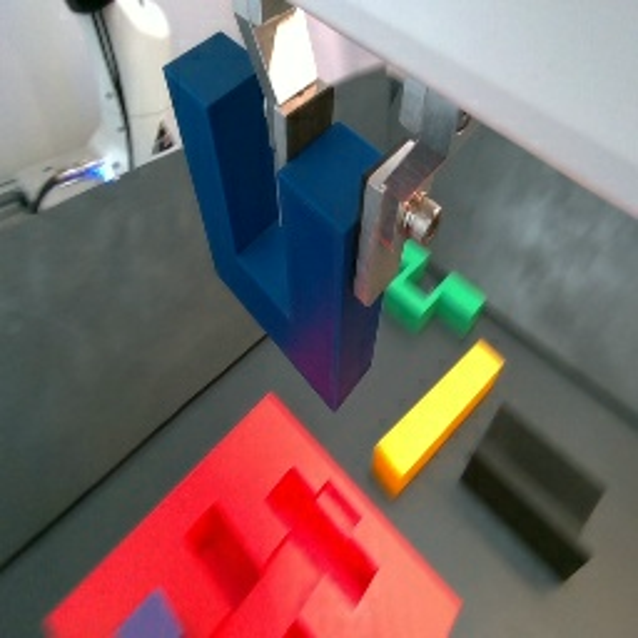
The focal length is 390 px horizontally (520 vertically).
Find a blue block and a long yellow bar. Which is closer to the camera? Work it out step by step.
Blue block: at (295, 275), depth ≈ 15.8 cm
Long yellow bar: at (417, 437), depth ≈ 42.8 cm
Depths: 15.8 < 42.8
Answer: blue block
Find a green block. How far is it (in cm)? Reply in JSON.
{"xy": [457, 302], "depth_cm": 57.0}
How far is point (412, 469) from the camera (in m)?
0.418
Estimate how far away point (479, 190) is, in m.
0.629
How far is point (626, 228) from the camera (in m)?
0.537
